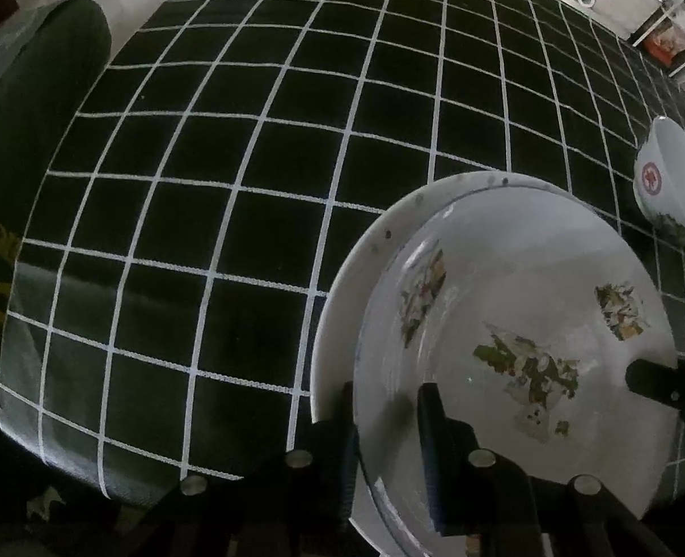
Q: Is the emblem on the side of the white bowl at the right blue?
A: No, the emblem on the side of the white bowl is red.
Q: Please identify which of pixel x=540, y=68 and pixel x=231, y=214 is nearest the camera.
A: pixel x=231, y=214
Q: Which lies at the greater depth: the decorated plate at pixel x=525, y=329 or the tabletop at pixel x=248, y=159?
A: the tabletop
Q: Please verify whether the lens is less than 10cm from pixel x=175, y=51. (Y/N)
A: N
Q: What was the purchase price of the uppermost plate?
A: Cannot be determined from the photo.
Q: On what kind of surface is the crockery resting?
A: A dark surface with white grid lines.
